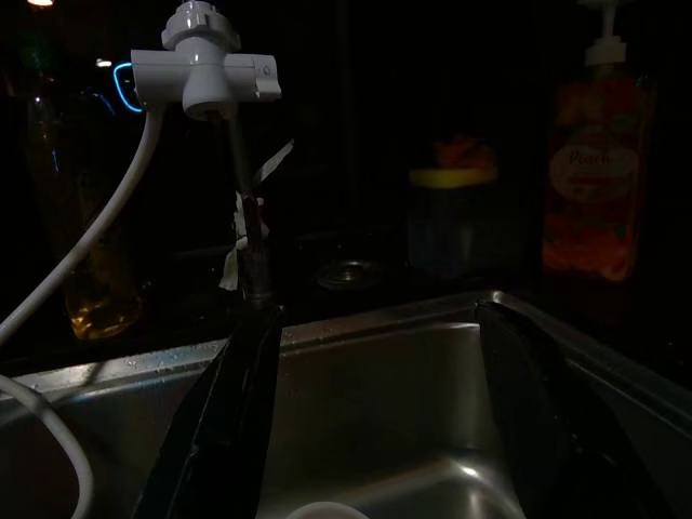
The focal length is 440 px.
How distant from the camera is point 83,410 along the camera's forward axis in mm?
376

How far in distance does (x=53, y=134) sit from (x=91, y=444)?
0.268 m

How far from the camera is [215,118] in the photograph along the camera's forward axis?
272 mm

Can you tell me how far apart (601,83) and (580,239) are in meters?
0.151

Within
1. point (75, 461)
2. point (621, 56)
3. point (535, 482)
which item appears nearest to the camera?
point (535, 482)

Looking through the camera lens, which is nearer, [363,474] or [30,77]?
[30,77]

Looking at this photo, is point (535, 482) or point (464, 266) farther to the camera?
point (464, 266)

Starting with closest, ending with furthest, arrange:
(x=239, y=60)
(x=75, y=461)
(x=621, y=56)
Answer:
(x=239, y=60), (x=75, y=461), (x=621, y=56)

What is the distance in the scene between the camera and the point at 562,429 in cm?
6.8

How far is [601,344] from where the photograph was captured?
1.202 feet

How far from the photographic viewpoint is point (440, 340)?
453 millimetres

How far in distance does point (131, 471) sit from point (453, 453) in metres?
0.324

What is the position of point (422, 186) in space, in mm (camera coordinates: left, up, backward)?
(-84, 73, -489)

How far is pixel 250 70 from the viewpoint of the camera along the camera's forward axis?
25.7 cm

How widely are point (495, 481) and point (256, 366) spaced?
0.461 metres

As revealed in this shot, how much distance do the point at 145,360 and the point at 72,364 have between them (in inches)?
2.50

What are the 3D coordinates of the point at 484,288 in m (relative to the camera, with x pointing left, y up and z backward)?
(-0.154, -0.040, -0.489)

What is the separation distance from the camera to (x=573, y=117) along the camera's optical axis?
0.429 metres

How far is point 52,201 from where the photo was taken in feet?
1.208

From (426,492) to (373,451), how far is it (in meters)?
0.072

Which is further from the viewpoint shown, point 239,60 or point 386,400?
point 386,400

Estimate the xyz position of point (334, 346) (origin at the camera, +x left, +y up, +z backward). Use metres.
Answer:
(0.013, -0.093, -0.430)

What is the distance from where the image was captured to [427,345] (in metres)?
0.452
